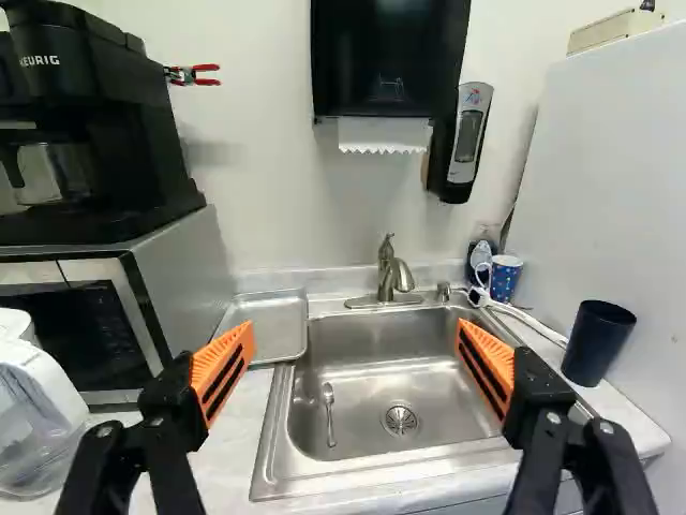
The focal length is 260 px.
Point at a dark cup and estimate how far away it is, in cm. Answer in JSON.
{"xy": [604, 324], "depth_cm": 46.8}
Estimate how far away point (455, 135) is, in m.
0.665
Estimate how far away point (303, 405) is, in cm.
64.1
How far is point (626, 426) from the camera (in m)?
0.449
